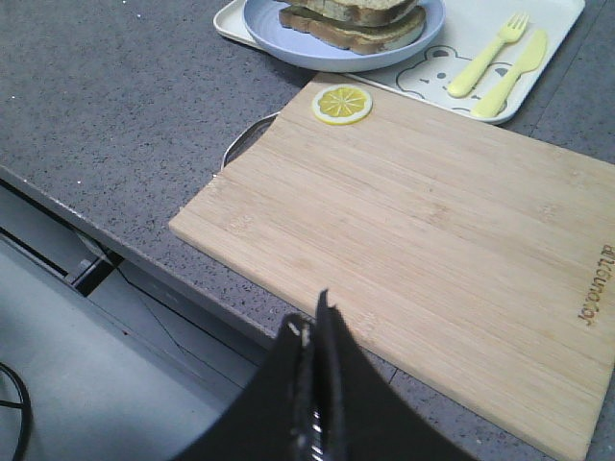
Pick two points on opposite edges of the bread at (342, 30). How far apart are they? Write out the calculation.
Physical size ≈ 13.8 cm
Edges: (296, 30), (421, 30)
Size in pixels = 421 - 296 = 125 px
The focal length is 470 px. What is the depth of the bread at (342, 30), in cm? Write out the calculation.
Distance from the camera = focal length · physical size / size in pixels = 470 · 13.8 / 125 = 51.9 cm
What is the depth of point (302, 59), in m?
0.482
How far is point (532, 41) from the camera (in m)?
0.516
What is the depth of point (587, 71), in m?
0.490
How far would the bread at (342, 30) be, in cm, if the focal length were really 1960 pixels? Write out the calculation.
Distance from the camera = focal length · physical size / size in pixels = 1960 · 13.8 / 125 = 216.4 cm
